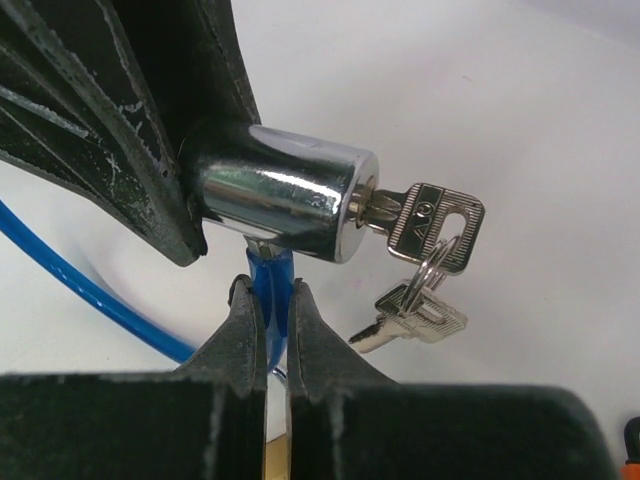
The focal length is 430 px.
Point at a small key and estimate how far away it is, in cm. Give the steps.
Position in the image: (405, 215)
Opposite edges: (364, 205), (475, 239)
Apparent size = sqrt((475 - 364)^2 + (239 - 205)^2) = 116 px
Actual size ≈ 2.3 cm
Depth = focal length * actual size / apparent size = 430 * 2.3 / 116 = 8.5 cm
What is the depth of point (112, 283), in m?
0.297
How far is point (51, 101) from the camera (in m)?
0.083
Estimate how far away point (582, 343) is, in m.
0.275
